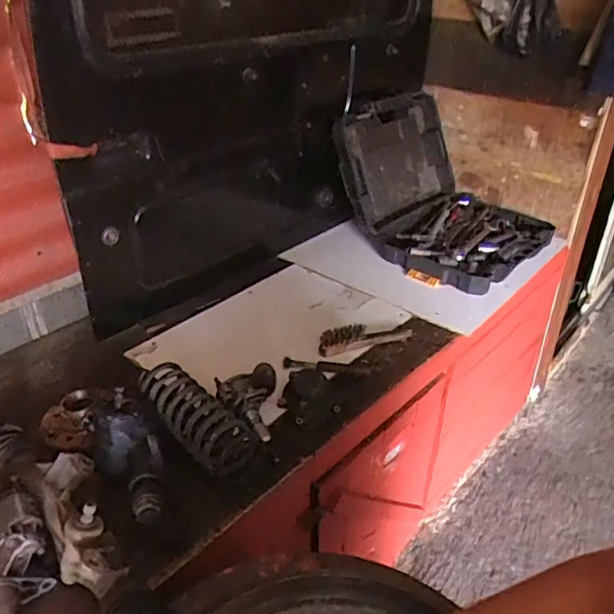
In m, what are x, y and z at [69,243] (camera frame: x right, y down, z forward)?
(-0.456, -0.123, 1.039)

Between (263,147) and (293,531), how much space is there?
32.55 inches

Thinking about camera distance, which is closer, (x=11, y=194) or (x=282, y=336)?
(x=11, y=194)

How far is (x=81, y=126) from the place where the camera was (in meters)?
0.940

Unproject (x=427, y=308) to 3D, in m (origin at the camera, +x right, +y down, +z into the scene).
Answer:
(0.282, 0.002, 1.266)

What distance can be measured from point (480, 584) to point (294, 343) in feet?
2.643

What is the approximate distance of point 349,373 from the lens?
3.337 feet

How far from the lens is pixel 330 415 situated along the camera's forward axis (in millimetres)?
943

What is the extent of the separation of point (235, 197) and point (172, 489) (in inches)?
31.11

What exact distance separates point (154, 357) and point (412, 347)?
0.530 meters

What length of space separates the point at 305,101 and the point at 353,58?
402mm

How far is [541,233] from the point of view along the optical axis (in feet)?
4.694

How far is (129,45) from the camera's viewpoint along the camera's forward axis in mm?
947

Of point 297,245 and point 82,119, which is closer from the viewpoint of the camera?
point 82,119

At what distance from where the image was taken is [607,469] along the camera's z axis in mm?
1665

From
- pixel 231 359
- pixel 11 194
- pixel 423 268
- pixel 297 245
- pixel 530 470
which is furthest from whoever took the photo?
pixel 530 470

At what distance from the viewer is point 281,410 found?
3.099 ft

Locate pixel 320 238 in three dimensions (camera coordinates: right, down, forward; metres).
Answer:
(0.036, -0.184, 1.447)

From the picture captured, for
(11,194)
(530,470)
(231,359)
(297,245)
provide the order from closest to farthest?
(11,194) < (231,359) < (297,245) < (530,470)

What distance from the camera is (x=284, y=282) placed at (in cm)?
126.1

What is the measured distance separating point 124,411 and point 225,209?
0.700 metres

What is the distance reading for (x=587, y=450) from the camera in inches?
68.31

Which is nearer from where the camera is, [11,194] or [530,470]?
[11,194]
